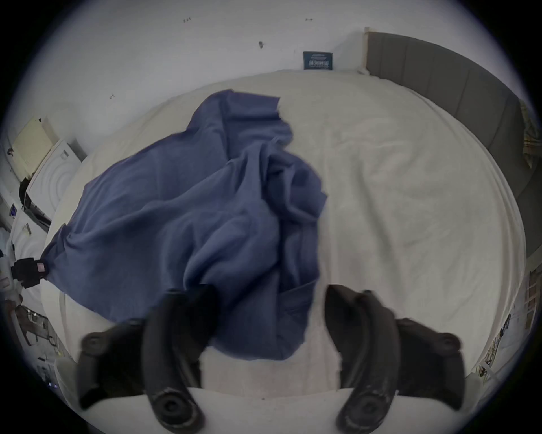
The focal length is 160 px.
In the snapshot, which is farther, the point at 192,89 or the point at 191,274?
the point at 192,89

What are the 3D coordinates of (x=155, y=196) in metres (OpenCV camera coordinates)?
(-0.160, -0.029, 0.185)

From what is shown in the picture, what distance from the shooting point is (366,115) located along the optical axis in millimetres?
236

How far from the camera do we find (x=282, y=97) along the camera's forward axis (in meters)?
0.310

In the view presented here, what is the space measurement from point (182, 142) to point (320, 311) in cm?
31.4

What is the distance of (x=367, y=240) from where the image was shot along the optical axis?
12.9 centimetres

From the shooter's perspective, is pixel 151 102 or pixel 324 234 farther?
pixel 151 102

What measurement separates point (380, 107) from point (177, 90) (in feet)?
3.281

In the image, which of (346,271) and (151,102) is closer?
(346,271)

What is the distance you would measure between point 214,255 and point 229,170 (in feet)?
0.301

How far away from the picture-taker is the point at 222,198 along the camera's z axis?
15.9 cm

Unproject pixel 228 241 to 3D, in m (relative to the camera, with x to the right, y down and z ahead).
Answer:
(-0.032, 0.018, 0.118)

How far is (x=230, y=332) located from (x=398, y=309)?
0.140 metres

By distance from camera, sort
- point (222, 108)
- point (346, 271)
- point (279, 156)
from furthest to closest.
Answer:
point (222, 108) > point (279, 156) > point (346, 271)

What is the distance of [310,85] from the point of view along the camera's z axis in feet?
1.168

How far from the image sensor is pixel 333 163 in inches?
7.10

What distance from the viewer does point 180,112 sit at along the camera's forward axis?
37.8cm

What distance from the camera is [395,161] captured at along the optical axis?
171 mm

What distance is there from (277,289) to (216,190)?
0.113 m

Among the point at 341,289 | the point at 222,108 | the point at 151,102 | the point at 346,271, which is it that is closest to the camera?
the point at 341,289

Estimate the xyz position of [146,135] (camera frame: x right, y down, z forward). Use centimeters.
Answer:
(-37.1, -24.3, 33.9)

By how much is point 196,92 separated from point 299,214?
31.76 inches

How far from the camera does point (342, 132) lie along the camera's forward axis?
0.211 meters
